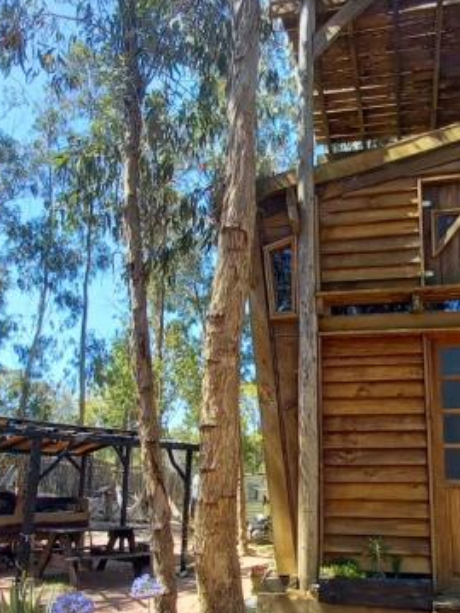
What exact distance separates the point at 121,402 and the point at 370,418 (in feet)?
48.6

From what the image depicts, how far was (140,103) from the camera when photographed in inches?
287

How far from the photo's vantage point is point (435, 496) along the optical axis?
566 cm

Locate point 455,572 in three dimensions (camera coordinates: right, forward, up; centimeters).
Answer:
(211, 545, -250)

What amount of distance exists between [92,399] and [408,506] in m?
27.7

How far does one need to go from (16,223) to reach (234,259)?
50.4ft

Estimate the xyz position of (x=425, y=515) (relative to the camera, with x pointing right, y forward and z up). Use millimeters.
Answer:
(1859, 5628, -1991)

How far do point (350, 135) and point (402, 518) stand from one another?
6167 millimetres

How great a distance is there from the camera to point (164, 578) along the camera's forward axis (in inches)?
205

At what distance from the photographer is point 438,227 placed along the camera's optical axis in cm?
649

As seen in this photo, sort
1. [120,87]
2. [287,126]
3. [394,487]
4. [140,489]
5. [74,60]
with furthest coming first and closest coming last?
1. [140,489]
2. [287,126]
3. [74,60]
4. [120,87]
5. [394,487]

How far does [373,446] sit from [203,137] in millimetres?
4855

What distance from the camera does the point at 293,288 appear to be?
21.3ft

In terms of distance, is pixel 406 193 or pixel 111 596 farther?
pixel 111 596

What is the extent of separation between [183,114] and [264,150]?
7642mm

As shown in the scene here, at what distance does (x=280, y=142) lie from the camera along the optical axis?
1590 cm

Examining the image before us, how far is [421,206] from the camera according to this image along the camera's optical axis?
6.50 metres

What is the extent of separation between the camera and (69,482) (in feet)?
74.4

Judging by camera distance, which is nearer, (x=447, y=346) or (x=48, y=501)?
(x=447, y=346)

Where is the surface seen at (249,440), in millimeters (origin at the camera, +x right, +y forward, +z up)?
(680, 20633, -4555)

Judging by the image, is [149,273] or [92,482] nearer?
[149,273]

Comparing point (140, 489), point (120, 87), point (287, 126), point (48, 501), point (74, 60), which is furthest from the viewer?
point (140, 489)

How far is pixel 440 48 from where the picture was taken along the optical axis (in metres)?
7.91
